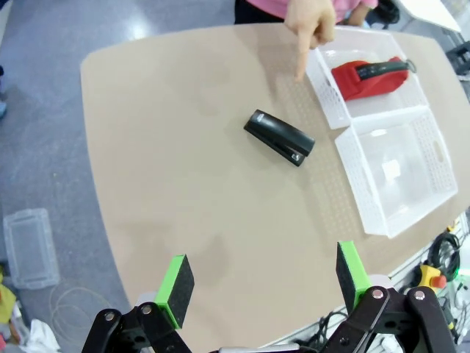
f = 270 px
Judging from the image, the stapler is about 11cm long.
